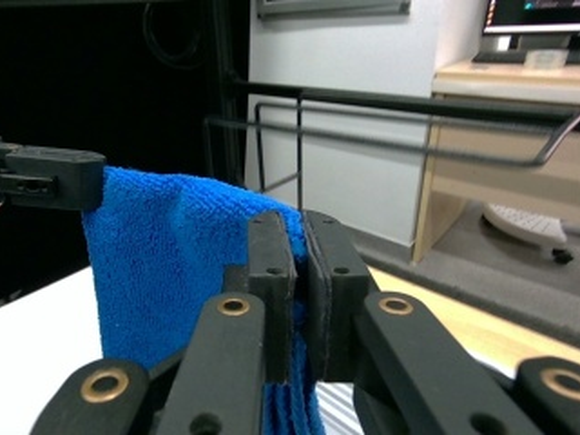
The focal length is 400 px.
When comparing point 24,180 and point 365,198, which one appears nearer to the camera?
point 24,180

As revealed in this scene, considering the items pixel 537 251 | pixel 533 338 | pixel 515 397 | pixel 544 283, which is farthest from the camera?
pixel 537 251

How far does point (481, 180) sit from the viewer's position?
1396 millimetres

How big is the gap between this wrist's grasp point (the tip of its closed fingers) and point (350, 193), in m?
1.602

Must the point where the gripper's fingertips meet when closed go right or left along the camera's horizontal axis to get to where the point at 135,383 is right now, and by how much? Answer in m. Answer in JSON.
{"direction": "left", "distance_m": 0.021}

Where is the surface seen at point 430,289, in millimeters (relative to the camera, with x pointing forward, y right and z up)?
(1503, 514, -264)

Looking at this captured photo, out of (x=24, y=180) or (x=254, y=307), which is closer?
(x=254, y=307)

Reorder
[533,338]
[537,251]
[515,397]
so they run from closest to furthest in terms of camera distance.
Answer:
[515,397]
[533,338]
[537,251]

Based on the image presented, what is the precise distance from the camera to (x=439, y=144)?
143.7cm

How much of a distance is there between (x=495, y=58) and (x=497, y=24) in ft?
0.778

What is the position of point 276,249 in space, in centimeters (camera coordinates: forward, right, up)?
(8.8, -0.3, -0.7)

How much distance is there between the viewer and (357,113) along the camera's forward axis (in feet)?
4.867

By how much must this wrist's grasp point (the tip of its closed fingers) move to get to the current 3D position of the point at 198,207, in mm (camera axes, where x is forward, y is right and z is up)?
(24, -31, 10)

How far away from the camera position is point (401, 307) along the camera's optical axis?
0.245ft

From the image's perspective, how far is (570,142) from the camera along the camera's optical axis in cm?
120.3

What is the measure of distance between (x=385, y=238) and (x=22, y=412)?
147.2 cm

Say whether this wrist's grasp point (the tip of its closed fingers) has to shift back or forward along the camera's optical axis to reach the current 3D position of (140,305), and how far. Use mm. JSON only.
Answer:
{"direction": "forward", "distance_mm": 60}

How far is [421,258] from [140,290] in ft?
5.321

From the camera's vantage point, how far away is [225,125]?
5.183 ft

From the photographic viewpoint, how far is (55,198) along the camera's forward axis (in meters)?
0.170

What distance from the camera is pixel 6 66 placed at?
3.510ft

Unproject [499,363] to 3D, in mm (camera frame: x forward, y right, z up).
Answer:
(430, 217, -152)

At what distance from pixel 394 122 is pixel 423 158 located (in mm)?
166

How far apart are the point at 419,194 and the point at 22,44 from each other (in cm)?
141.0

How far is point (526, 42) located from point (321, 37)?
0.773 metres

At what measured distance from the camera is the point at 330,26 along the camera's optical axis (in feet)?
4.802

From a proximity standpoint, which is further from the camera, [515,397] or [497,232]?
[497,232]
